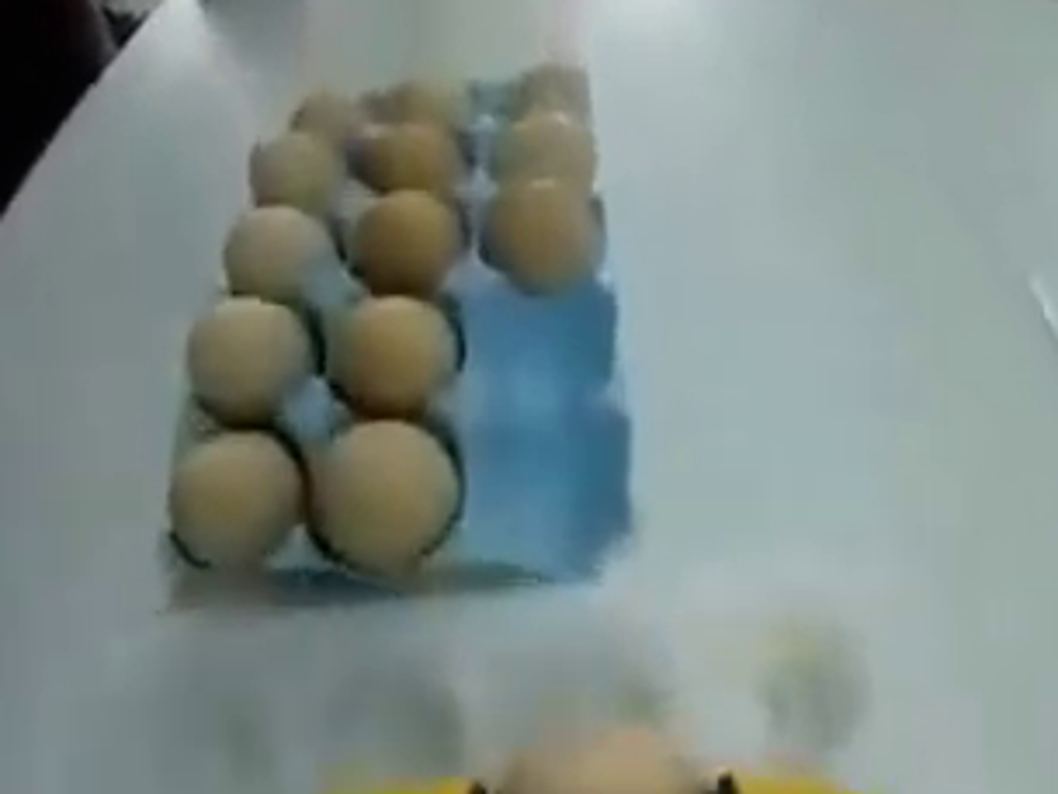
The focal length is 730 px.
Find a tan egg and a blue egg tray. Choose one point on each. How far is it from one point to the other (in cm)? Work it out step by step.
Tan egg: at (390, 487), depth ≈ 18.2 cm
Blue egg tray: at (535, 424), depth ≈ 21.9 cm
Difference in the image plane ≈ 3.8 cm
Depth difference = 21.9 − 18.2 = 3.7 cm
Straight-line distance = √(difference in the image plane² + depth difference²) = √(3.8² + 3.7²) = 5.3 cm
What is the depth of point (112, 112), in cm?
37.7
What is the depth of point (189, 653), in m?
0.178
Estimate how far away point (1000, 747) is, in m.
0.191
